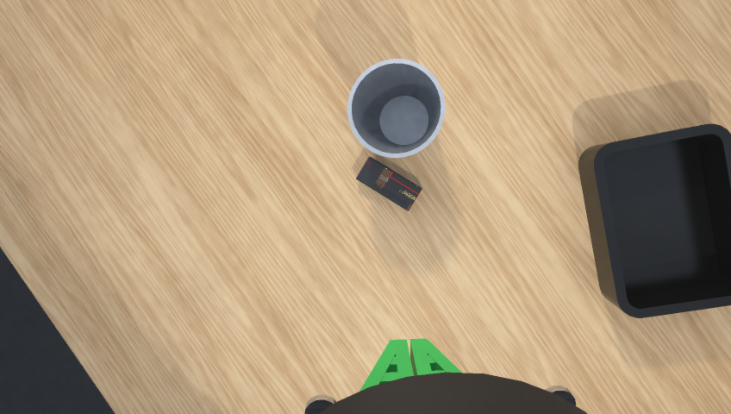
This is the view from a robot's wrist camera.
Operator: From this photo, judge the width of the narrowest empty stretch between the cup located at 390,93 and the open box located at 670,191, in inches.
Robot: About 4.6 inches
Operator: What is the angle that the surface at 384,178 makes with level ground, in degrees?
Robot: About 0°
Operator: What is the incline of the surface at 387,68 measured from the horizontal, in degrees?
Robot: About 82°
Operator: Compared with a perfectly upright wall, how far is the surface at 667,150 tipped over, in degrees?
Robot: About 90°
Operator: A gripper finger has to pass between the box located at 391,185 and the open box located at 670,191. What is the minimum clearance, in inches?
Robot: About 5.1 inches
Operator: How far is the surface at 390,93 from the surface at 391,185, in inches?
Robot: About 3.0 inches
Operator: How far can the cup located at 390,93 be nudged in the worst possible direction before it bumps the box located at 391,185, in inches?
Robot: About 0.6 inches
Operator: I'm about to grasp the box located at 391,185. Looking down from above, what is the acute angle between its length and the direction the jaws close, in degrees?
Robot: About 33°
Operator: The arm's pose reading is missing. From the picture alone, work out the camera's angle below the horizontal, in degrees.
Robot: About 81°
